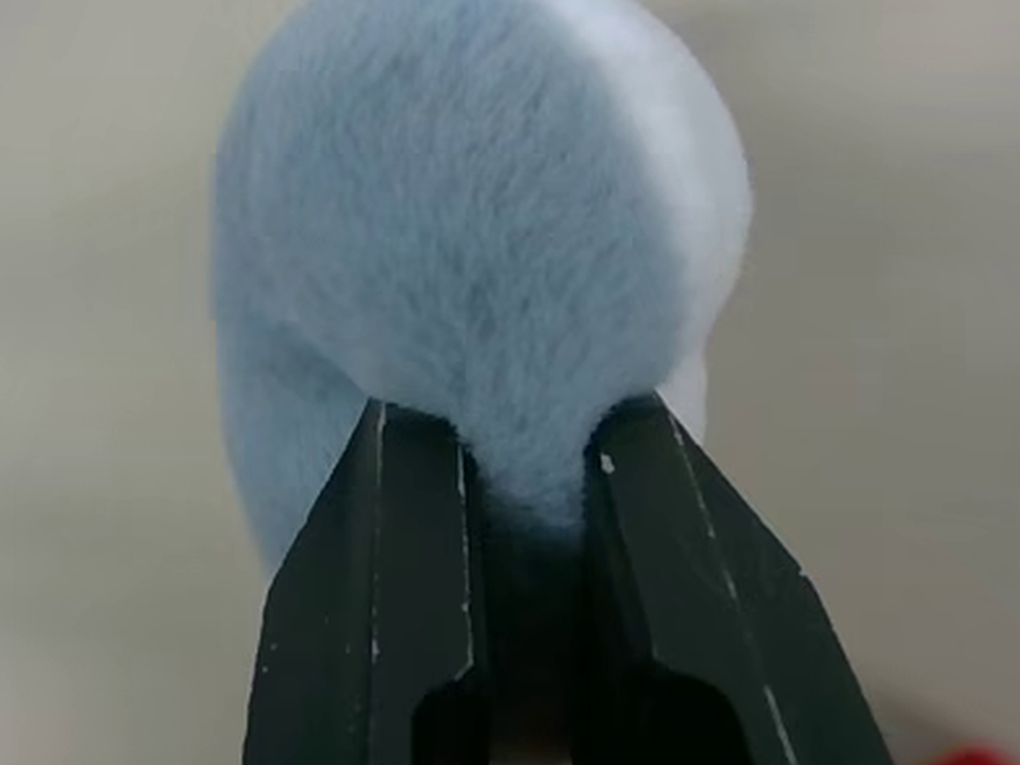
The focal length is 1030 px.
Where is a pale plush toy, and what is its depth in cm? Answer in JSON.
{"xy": [482, 199], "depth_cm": 7.4}
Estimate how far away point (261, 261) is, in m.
0.088
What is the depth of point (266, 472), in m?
0.096
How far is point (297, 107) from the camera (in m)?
0.082
